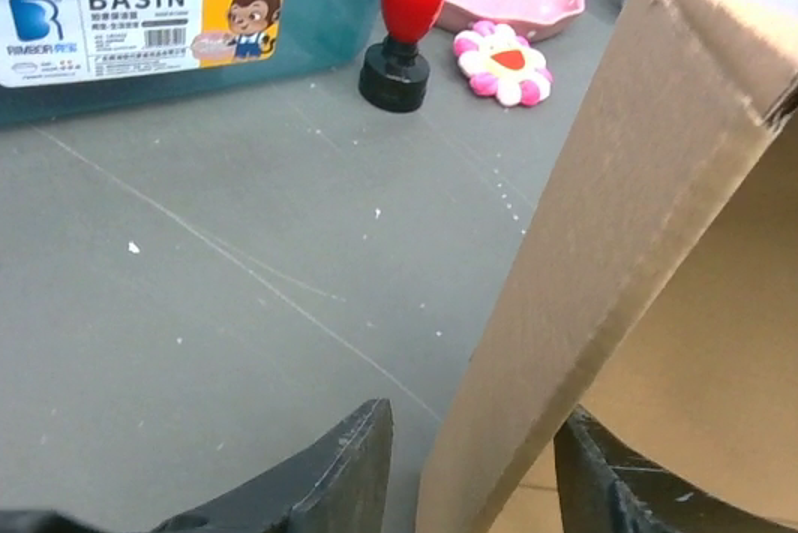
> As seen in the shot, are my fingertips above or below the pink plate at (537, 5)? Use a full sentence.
In the shot, the fingertips are below the pink plate at (537, 5).
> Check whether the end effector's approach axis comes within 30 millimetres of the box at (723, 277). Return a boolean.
false
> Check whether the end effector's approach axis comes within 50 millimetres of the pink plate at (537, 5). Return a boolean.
false
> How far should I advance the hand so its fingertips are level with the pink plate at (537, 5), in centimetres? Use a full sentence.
The forward offset of the pink plate at (537, 5) from the gripper's fingertips along the gripper's pointing direction is 42.8 centimetres.
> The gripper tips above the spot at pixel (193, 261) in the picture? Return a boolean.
False.
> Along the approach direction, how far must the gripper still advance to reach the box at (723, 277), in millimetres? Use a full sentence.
Along the tool axis, the box at (723, 277) sits beyond the tool tip by 37 millimetres.
